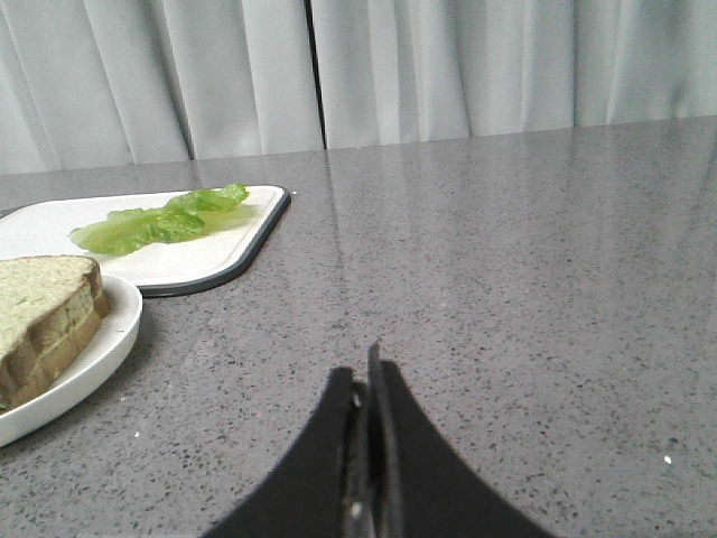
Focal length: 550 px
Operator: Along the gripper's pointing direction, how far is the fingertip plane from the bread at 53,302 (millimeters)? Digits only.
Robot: 180
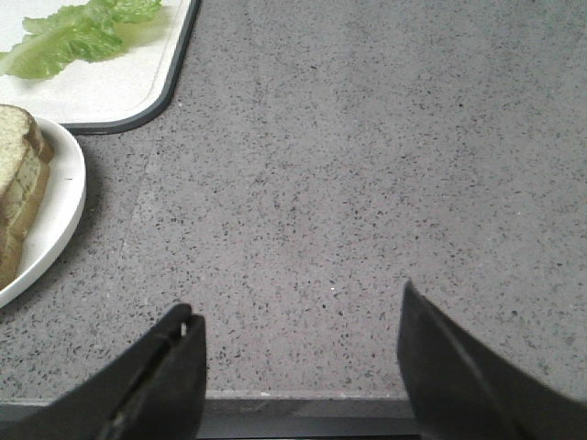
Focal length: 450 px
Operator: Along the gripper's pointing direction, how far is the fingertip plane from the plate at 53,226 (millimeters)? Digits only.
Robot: 169
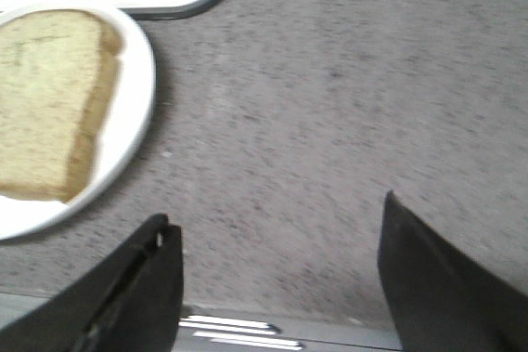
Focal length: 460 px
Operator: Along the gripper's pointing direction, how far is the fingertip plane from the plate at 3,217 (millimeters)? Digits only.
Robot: 140
